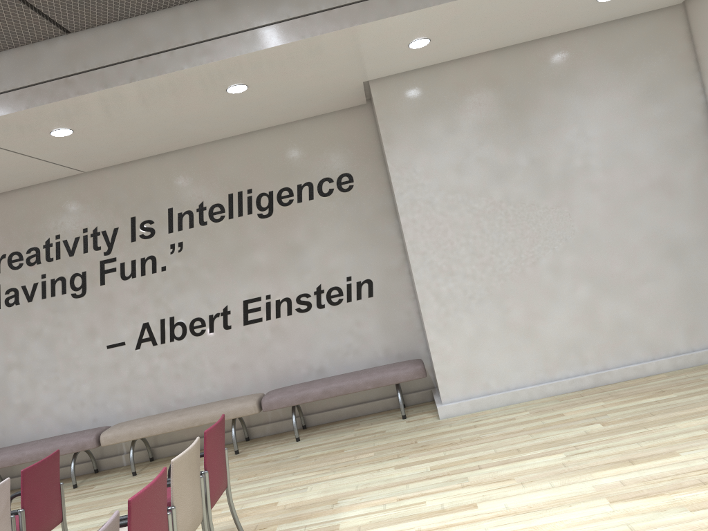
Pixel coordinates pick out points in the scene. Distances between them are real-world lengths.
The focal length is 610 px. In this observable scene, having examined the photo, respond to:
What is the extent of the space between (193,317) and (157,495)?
4375 millimetres

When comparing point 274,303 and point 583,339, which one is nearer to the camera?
point 583,339

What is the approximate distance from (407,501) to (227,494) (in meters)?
1.27

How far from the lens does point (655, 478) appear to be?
3.79 metres

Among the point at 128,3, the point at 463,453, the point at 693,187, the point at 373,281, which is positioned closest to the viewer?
the point at 128,3

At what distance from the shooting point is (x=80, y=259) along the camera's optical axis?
24.1ft

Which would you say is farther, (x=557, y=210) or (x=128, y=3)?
(x=557, y=210)

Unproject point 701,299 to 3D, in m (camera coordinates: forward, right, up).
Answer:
(6.07, 3.44, -0.33)

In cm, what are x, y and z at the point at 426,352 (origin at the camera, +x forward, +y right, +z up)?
(709, 84, -101)

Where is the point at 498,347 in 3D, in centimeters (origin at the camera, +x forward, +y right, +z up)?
(620, 146, -82)

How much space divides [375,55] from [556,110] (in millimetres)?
1980

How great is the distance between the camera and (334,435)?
652 cm

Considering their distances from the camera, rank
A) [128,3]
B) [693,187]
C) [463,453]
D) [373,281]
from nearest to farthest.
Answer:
[128,3], [463,453], [693,187], [373,281]

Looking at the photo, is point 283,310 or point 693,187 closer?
point 693,187

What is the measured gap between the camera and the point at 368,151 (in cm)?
711

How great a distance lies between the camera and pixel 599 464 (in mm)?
4187

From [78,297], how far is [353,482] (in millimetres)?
4309

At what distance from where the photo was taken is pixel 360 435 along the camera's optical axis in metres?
6.28

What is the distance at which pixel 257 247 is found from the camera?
284 inches

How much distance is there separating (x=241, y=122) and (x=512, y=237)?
123 inches

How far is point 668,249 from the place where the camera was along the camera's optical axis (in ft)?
20.0

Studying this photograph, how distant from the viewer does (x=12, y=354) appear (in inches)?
292

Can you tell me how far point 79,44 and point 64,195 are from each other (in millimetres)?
2941
